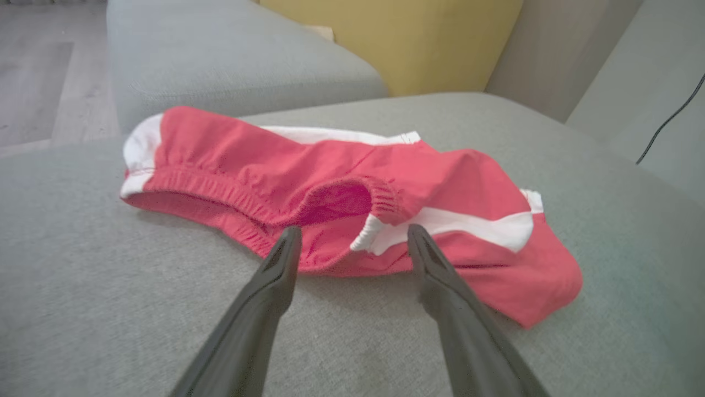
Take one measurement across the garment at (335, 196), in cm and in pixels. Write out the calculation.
Real size ≈ 31.6 cm
Edges: (125, 145), (569, 253)
Size in pixels = sqrt((569 - 125)^2 + (253 - 145)^2) = 457 px
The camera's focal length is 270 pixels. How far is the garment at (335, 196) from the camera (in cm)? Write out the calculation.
Distance from the camera = focal length * real size / size in pixels = 270 * 31.6 / 457 = 18.7 cm
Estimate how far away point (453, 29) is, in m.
0.592
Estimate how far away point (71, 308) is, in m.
0.130
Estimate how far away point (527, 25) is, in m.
0.681
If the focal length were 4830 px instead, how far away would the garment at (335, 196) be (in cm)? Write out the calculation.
Distance from the camera = focal length * real size / size in pixels = 4830 * 31.6 / 457 = 334.0 cm
